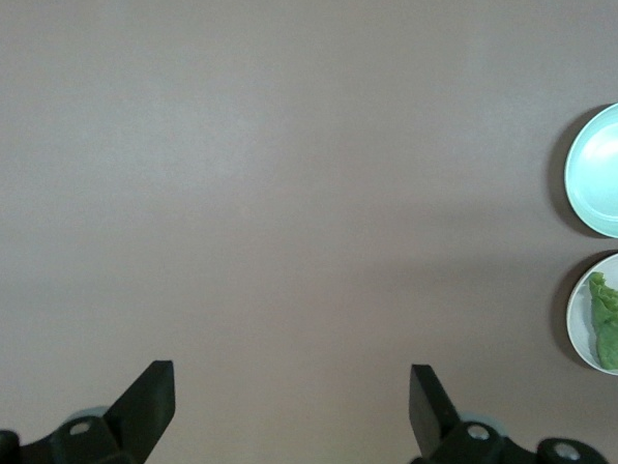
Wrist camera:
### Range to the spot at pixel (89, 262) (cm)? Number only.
62.5

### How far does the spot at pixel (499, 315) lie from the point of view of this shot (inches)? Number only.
24.3

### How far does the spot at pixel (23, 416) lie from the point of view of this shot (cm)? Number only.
66.4

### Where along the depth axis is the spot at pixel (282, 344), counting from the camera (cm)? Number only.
63.5

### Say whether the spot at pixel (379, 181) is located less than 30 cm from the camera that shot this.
No.

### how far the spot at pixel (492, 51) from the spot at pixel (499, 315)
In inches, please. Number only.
15.5

